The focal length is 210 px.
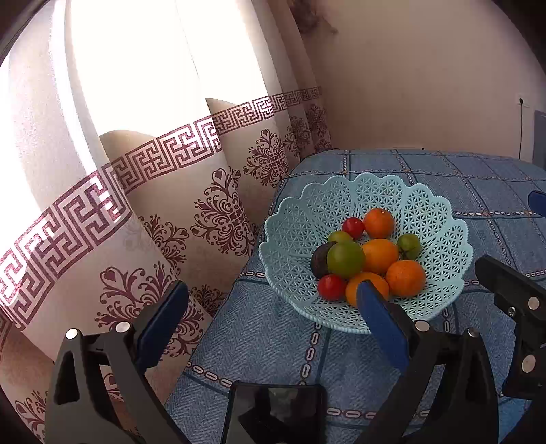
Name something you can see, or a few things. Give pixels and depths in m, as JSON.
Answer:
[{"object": "patterned curtain", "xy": [171, 205], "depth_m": 0.274}, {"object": "blue checked tablecloth", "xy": [266, 342], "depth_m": 0.174}, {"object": "pale blue lattice basket", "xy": [297, 219], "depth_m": 0.261}]

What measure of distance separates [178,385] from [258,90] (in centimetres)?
51.0

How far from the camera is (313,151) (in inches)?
27.91

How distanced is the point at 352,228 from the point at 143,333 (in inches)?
9.10

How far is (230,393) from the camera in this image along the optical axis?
13.0cm

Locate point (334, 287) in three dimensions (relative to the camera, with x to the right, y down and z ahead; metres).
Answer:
(0.058, 0.057, 0.177)

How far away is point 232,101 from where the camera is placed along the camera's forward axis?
0.382 m

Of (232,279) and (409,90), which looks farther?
(409,90)

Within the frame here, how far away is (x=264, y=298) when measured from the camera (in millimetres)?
215

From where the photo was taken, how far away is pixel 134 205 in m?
0.246

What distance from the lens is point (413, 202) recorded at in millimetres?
224

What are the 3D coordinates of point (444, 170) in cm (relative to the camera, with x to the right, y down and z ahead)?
(36.1, -11.1, 31.6)

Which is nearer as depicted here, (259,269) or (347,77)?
(259,269)

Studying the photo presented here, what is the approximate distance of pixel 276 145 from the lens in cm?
45.2

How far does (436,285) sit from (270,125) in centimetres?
42.2

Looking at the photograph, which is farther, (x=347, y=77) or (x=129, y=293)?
(x=347, y=77)

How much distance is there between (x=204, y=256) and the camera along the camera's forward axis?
32.9 centimetres

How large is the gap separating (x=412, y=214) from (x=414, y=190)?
3.2 centimetres
